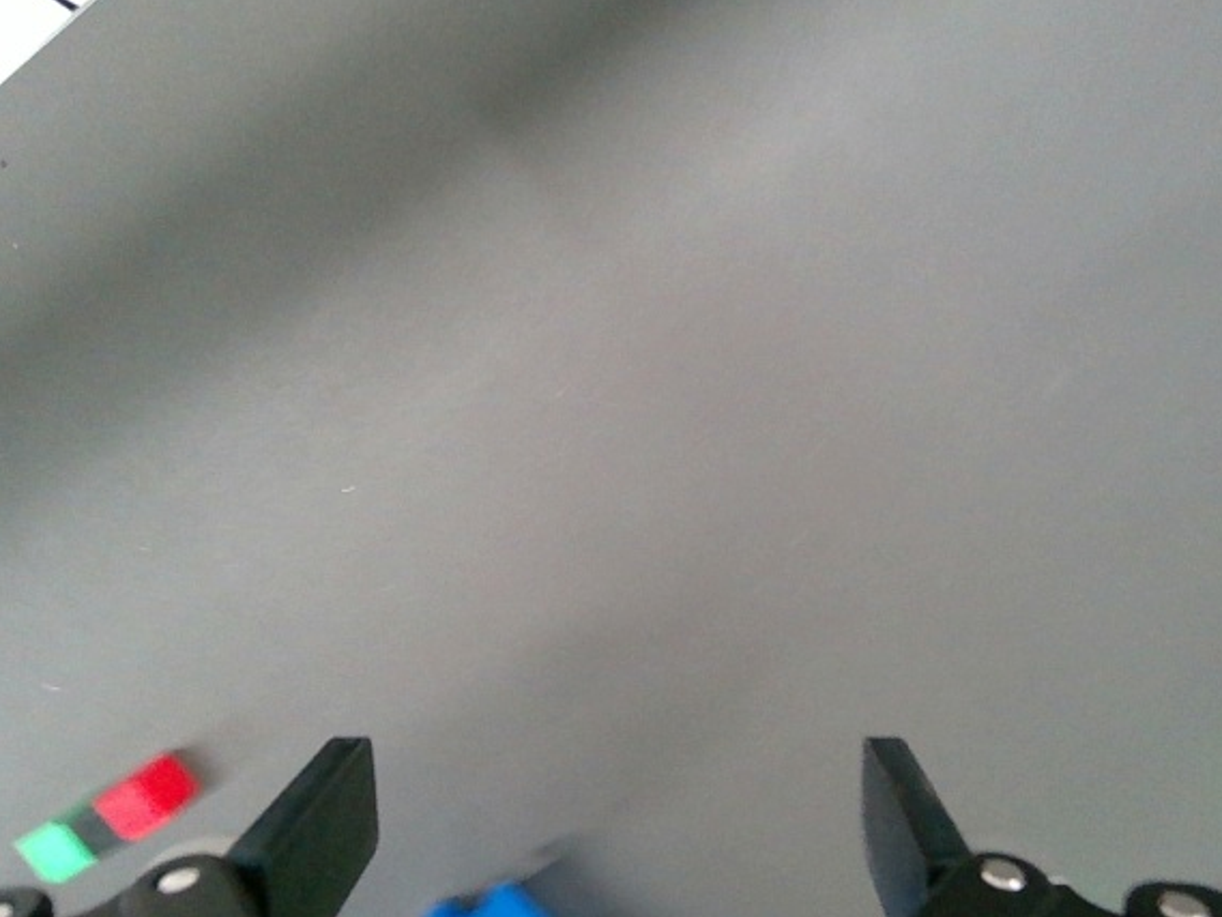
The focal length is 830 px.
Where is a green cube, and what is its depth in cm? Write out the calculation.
Location: (56, 853)
Endpoints: (36, 830), (74, 875)
Apparent size = √((74 - 36)² + (875 - 830)²) = 59 px
Actual size ≈ 4.1 cm
Depth = focal length · actual size / apparent size = 830 · 4.1 / 59 = 57.7 cm
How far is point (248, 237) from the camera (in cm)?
50.1
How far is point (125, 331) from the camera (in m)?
0.512
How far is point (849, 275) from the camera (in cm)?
50.3
